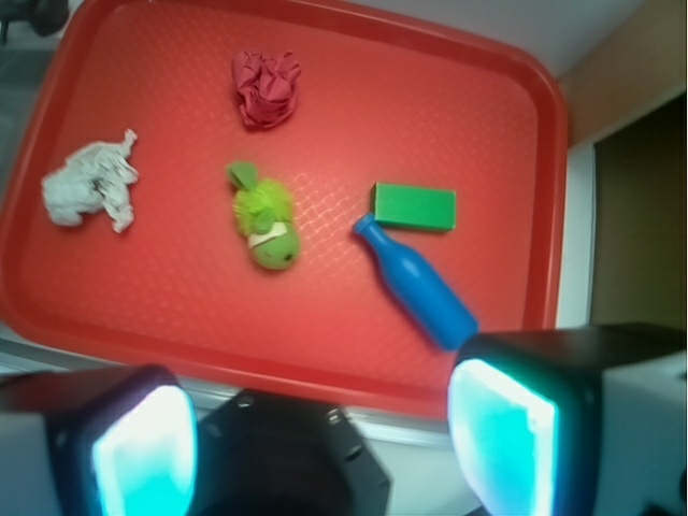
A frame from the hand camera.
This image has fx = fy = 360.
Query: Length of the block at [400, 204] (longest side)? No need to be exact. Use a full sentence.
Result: Tip to tip, the block at [400, 204] measures about 6 cm.
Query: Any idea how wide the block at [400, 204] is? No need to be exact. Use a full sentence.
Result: The breadth of the block at [400, 204] is about 3 cm.
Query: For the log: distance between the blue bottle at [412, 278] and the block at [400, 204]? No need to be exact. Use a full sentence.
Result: From the blue bottle at [412, 278] to the block at [400, 204] it is 5 cm.
